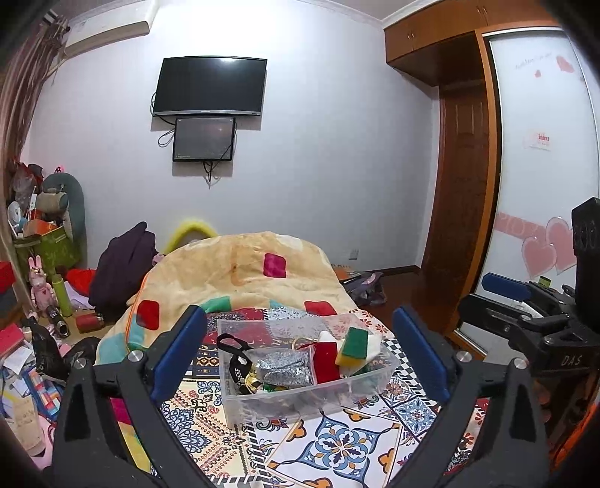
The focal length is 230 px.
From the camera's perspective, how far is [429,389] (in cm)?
6.7

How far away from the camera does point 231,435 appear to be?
20.8 cm

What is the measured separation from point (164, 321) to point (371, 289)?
4.566 feet

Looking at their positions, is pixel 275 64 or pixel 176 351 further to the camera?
pixel 275 64

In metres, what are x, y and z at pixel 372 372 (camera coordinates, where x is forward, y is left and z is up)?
(0.271, -0.100, -0.180)

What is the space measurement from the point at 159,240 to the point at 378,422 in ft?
5.312

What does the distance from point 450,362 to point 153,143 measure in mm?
1677

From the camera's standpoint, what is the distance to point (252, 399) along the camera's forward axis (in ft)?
0.695

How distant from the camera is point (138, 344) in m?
0.459

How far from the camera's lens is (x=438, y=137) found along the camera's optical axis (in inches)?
73.62

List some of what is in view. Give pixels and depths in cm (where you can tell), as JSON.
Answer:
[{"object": "silver glittery pouch", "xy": [283, 369], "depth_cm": 25.9}, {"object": "black strap", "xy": [234, 347], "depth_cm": 28.3}, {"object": "beige quilt", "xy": [240, 270], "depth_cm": 75.7}, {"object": "clear plastic bin", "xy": [262, 404]}, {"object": "wardrobe", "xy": [540, 187]}]

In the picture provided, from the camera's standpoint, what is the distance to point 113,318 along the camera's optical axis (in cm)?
59.4

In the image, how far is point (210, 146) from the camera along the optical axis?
1275 millimetres

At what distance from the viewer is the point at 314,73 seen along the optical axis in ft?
4.555

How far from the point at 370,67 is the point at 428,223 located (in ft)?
5.338

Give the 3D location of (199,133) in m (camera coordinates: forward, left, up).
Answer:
(1.222, 0.631, 0.681)

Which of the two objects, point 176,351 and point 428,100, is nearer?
point 176,351
